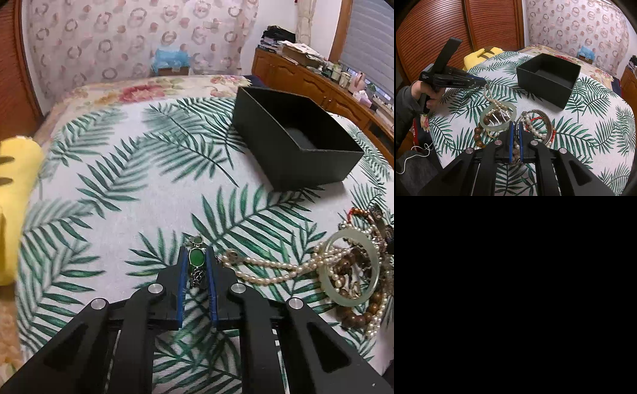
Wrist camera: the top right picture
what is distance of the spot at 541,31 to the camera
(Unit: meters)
Depth: 1.599 m.
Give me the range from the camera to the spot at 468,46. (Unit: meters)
It's about 0.705 m away.
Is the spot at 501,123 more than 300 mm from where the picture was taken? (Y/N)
N
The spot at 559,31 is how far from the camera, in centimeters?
The spot at 559,31 sits about 136.0 cm away.
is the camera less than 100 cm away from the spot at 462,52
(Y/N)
Y
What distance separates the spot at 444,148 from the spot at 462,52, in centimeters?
Estimated: 87.7 cm.
